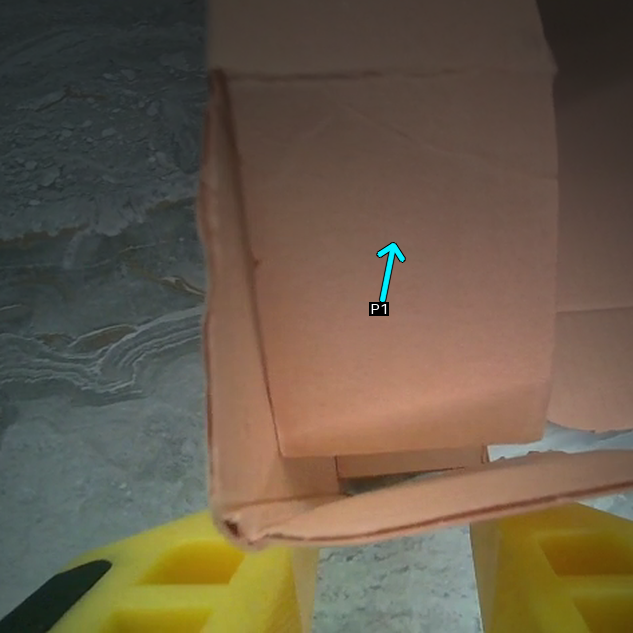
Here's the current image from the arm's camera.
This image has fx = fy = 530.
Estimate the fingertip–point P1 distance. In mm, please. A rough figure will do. ~53 millimetres
